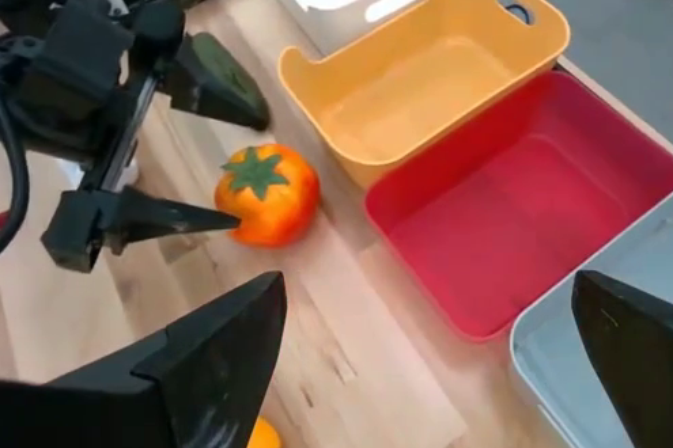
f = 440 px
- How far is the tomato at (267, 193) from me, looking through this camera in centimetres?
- 31.4 cm
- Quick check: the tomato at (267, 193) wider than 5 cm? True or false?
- true
